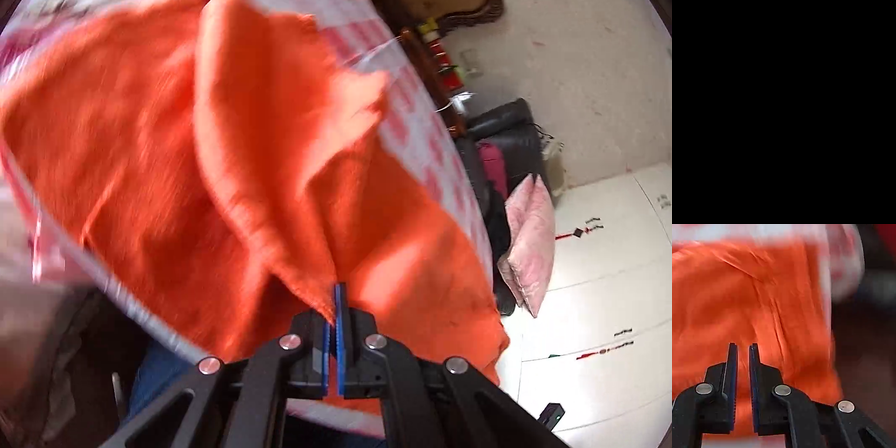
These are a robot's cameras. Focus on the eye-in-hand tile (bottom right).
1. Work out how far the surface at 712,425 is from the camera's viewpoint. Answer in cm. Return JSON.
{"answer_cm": 6.8}
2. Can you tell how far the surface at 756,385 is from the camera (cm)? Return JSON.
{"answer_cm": 9.0}
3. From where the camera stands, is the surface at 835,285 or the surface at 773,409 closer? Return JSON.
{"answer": "surface at 773,409"}
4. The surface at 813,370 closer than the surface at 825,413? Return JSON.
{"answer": false}
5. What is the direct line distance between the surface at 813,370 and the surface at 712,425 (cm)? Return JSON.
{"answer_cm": 11.0}
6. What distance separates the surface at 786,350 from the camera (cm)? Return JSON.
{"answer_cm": 16.4}
